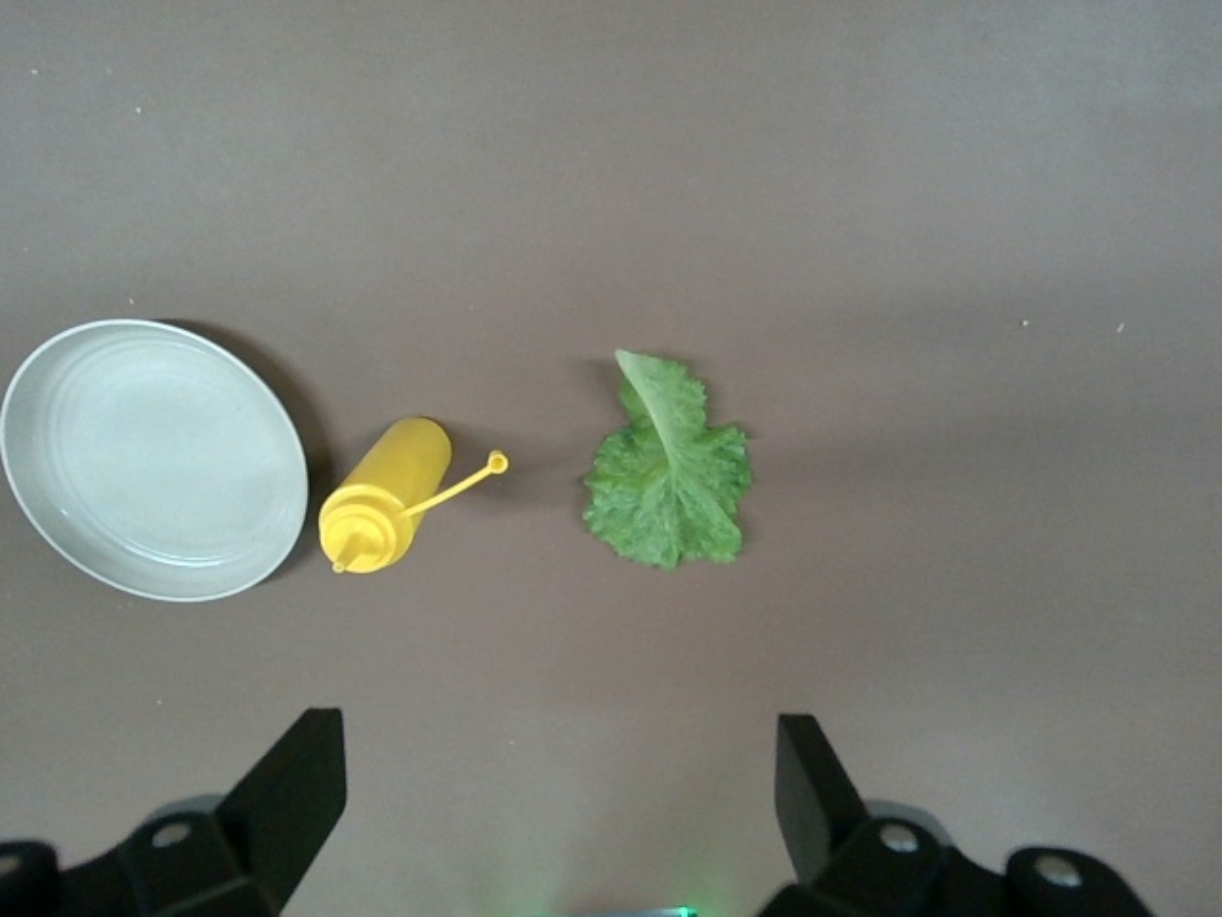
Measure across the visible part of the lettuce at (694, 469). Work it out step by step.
True size: about 10.8 cm
Edges: (598, 451), (752, 480)
Size in pixels = sqrt((752 - 598)^2 + (480 - 451)^2) = 157 px
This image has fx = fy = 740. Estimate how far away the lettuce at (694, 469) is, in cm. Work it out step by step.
Distance = focal length * true size / size in pixels = 740 * 10.8 / 157 = 50.9 cm
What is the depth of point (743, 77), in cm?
43.2
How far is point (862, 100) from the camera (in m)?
0.437
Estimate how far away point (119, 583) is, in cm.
51.3
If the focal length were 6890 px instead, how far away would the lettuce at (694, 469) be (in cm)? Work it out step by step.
Distance = focal length * true size / size in pixels = 6890 * 10.8 / 157 = 474.0 cm
